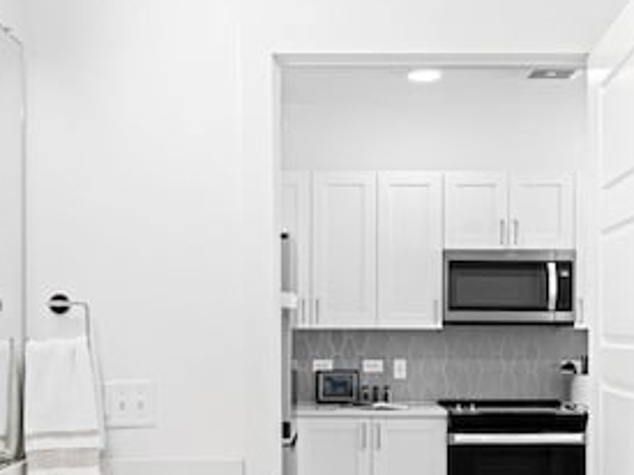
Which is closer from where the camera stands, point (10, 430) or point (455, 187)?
point (10, 430)

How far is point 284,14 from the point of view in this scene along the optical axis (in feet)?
9.00

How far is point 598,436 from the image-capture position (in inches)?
94.1

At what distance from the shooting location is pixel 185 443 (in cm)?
268

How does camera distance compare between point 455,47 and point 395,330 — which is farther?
point 395,330

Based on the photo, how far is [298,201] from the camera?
5.62 meters

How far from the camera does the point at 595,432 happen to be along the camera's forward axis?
7.89 feet

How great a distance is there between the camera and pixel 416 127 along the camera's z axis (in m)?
5.90

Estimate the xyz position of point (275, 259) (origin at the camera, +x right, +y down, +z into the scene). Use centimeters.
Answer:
(-11, 6, 271)

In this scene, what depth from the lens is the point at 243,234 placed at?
2696 mm

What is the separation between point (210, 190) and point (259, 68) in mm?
334

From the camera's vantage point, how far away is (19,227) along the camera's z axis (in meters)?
2.70

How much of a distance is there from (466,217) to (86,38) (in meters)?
3.23

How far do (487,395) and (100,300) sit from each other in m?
3.62

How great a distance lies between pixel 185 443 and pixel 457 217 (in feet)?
10.6

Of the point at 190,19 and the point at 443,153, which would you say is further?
the point at 443,153

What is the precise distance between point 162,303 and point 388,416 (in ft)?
9.28

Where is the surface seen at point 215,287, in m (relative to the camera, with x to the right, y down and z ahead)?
(-0.26, 0.13, 2.71)

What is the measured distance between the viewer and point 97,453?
2634 millimetres

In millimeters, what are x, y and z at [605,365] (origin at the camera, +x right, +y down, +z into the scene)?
(650, 288, 2338)

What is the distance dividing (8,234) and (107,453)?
61 centimetres
